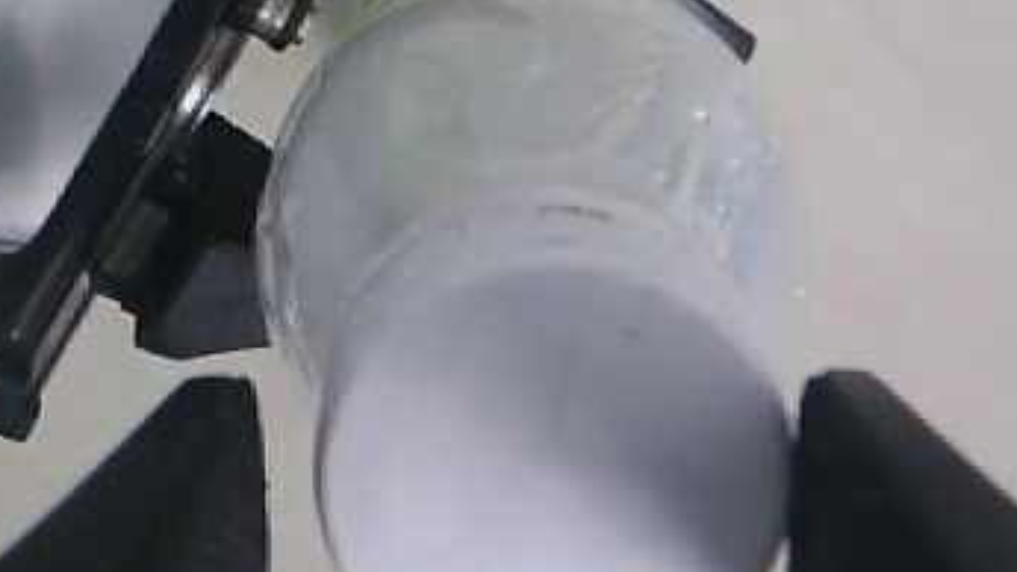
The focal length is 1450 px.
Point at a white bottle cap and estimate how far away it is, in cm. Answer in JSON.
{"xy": [558, 431], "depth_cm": 11.8}
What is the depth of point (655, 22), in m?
0.174
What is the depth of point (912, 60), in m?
0.342
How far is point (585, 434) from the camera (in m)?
0.118
